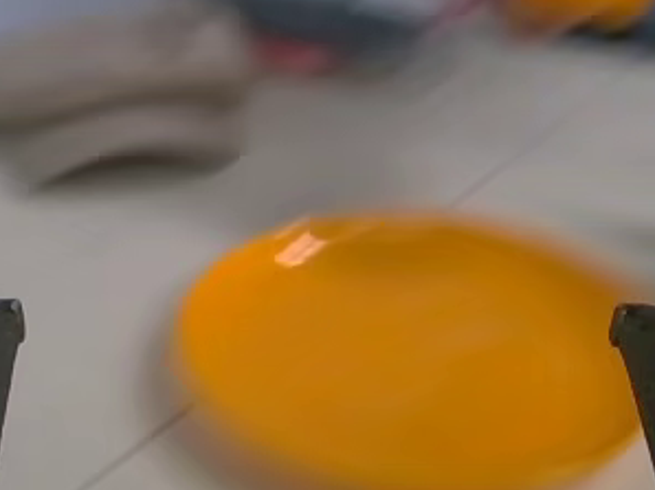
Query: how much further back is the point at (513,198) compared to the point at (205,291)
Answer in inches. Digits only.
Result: 5.2
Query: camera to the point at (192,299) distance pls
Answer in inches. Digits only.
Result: 14.4
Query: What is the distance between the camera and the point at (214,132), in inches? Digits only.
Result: 21.2
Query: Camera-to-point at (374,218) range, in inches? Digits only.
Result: 17.4
